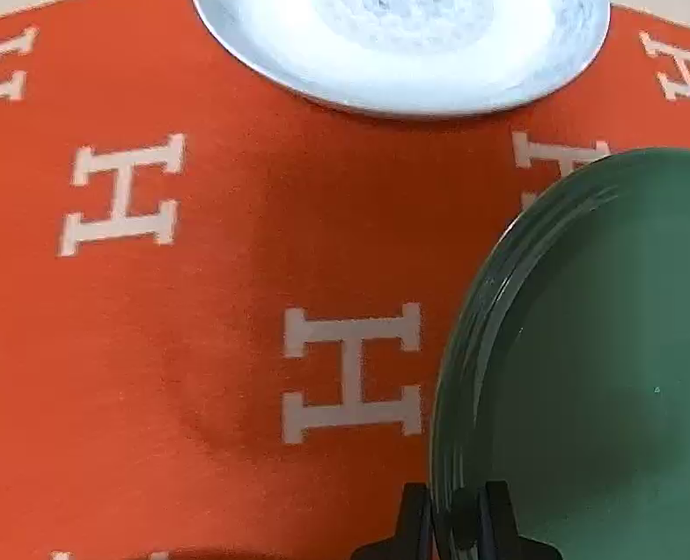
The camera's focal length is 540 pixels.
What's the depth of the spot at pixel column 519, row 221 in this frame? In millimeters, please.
122 millimeters.
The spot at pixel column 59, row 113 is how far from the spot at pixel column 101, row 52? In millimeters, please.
34 millimeters.
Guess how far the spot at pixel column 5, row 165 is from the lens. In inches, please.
7.6 inches.
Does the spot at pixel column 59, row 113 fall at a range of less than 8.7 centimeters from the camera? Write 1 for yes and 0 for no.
0
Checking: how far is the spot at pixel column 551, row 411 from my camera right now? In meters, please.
0.125 meters.
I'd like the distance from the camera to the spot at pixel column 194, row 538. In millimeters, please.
158 millimeters.
